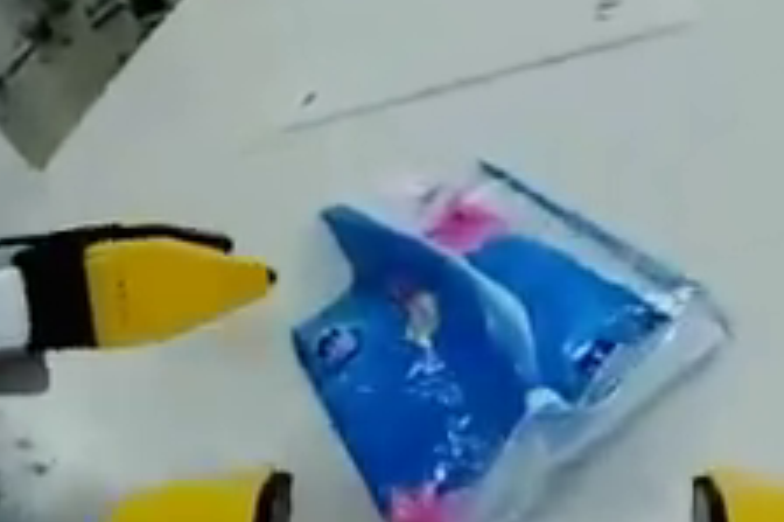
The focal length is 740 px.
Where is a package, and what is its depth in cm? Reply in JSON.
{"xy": [498, 338], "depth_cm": 20.1}
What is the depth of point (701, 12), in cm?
30.4
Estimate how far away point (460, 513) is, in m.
0.165
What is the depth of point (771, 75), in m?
0.253
